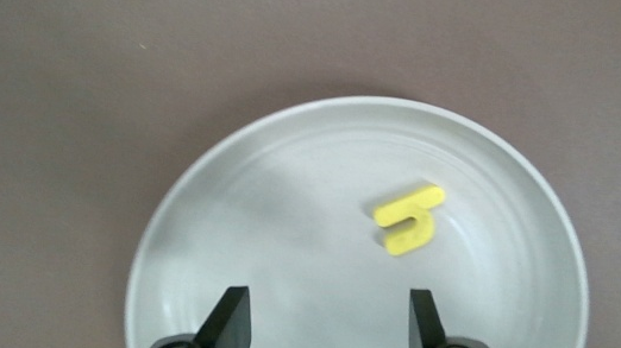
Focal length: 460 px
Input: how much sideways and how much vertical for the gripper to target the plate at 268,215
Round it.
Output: Left 3 cm / up 2 cm.
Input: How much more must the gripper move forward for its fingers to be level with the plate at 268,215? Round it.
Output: 5 cm.
